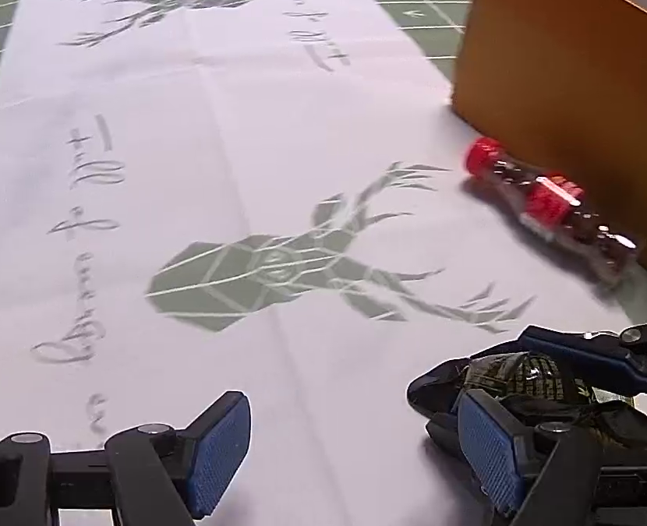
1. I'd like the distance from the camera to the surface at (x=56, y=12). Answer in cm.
40.4 centimeters.
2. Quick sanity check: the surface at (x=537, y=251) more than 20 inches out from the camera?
No.
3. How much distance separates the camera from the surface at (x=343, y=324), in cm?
23.3 centimeters.
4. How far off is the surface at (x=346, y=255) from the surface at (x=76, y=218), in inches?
5.1 inches.
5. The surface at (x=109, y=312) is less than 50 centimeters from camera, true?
Yes.
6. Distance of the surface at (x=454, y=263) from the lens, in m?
0.258 meters.
